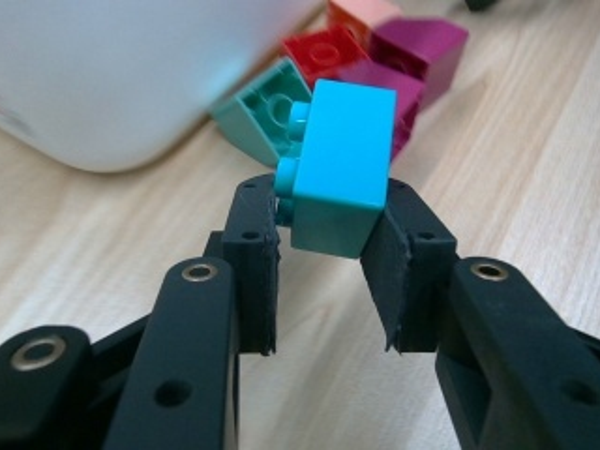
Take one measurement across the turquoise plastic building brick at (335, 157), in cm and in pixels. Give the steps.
True size ≈ 4.2 cm
Endpoints: (320, 252), (348, 82)
Size in pixels = √((348 - 320)² + (252 - 82)²) = 172 px
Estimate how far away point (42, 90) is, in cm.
12.6
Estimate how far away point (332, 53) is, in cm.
18.6
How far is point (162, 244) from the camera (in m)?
0.158
